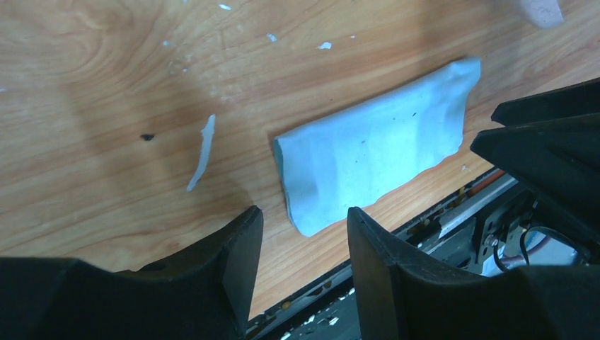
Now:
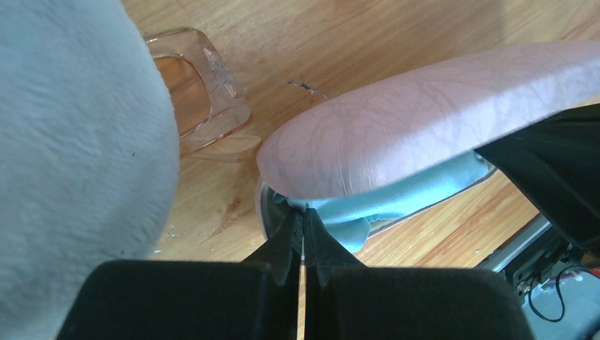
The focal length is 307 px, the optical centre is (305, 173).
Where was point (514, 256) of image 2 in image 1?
[485, 202]
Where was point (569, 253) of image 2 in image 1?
[531, 214]
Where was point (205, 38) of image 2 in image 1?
out of view
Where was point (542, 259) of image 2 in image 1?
[509, 214]
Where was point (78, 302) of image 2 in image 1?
on the gripper
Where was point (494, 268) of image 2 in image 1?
[468, 209]
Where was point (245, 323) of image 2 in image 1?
on the gripper
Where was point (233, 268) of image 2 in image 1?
on the gripper
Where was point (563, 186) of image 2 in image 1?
moved
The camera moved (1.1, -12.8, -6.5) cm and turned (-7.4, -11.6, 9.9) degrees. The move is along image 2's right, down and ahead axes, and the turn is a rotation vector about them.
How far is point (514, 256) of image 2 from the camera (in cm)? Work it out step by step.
Same point in image 1: (485, 202)
Lens distortion: small
Corrected for the turn = (485, 202) rotated by (7.4, 11.6, -9.9) degrees = (581, 121)
Disparity in y = 121 - 256 = -135 px
Pixels from centre = 121 - 173 = -52 px
Depth = (focal length * move down - pixels from centre * move ahead) / disparity = (307 * (-12.8) - (-52) * (-6.5)) / (-135) = (-3929.6 - 338) / (-135) = -4267.6 / (-135) = 31.6 cm
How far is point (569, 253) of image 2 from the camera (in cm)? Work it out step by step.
Same point in image 1: (531, 214)
Lens distortion: small
Corrected for the turn = (531, 214) rotated by (7.4, 11.6, -9.9) degrees = (646, 125)
Disparity in y = 125 - 253 = -128 px
Pixels from centre = 125 - 173 = -48 px
Depth = (focal length * move down - pixels from centre * move ahead) / disparity = (307 * (-12.8) - (-48) * (-6.5)) / (-128) = (-3929.6 - 312) / (-128) = -4241.6 / (-128) = 33.1 cm
